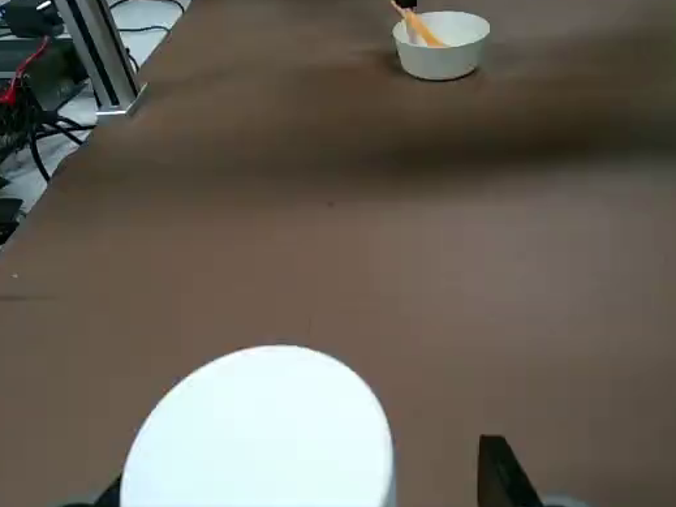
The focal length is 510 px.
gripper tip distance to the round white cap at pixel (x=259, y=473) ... 5.2cm
